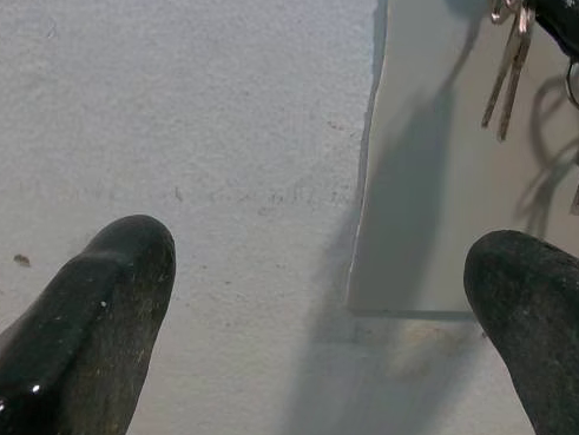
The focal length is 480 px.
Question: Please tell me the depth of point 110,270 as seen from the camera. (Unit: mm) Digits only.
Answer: 73

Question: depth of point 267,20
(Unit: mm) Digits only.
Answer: 226

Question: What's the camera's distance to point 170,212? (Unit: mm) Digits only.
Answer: 265

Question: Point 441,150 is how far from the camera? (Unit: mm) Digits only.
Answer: 253

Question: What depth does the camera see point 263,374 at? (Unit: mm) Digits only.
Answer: 315

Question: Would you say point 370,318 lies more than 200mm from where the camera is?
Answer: yep

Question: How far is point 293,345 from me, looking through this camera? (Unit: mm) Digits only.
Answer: 306

